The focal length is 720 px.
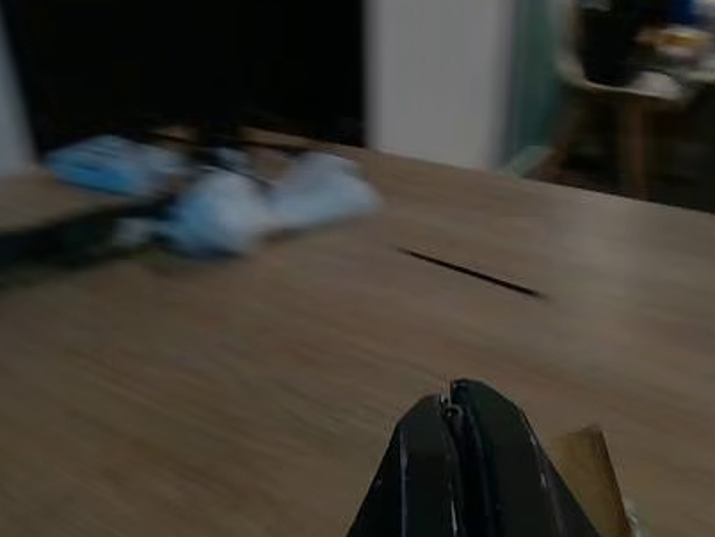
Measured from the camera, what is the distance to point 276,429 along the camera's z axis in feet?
0.864

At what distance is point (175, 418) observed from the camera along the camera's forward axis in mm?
275

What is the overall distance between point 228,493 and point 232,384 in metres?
0.067

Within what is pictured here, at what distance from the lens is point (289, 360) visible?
310 millimetres

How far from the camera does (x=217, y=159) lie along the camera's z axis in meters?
0.569

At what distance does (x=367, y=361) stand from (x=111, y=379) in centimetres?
10.6

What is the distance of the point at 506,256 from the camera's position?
1.298 feet

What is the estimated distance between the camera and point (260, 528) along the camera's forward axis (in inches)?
8.49

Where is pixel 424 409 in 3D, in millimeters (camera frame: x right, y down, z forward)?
(9, 18, 92)

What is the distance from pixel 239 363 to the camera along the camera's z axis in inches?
12.18

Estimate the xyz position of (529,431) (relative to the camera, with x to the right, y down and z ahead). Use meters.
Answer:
(0.021, 0.020, 0.086)

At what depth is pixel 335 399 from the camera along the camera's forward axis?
10.93 inches

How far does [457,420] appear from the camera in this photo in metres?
0.088

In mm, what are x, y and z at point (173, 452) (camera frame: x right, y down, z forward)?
(-64, 64, 255)
